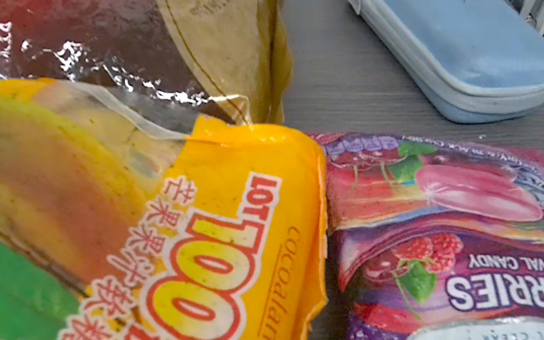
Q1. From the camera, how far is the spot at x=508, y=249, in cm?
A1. Approx. 16.2 cm.

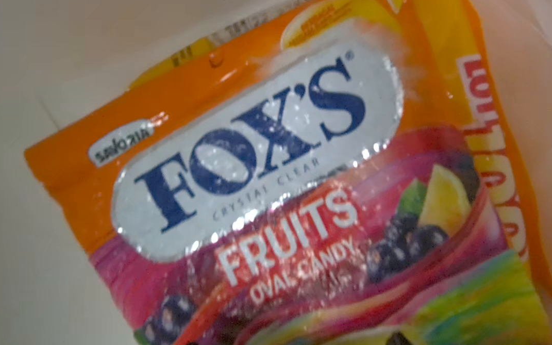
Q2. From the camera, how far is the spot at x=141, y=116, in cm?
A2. Approx. 10.9 cm.

